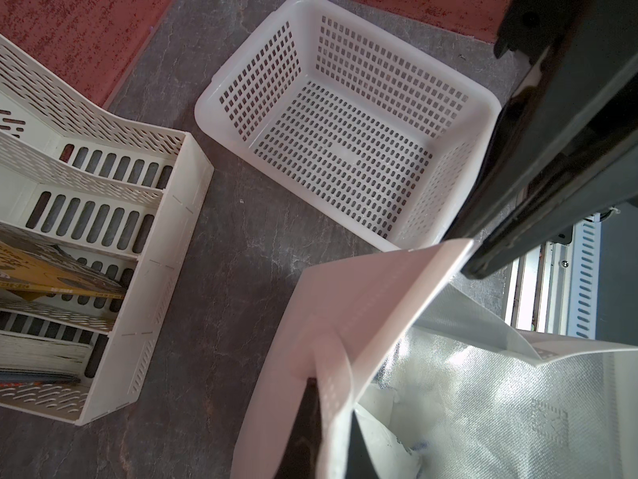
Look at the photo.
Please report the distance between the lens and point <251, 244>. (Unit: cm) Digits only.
41.2

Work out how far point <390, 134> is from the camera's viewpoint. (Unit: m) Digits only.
0.462

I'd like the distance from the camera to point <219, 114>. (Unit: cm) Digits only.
37.2

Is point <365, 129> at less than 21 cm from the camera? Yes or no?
No

